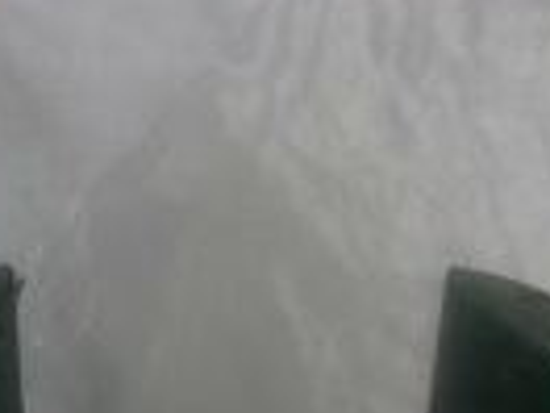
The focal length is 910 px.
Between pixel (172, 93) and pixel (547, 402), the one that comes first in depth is pixel (547, 402).
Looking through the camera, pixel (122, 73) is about 19 centimetres away.
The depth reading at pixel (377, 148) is 19 centimetres.
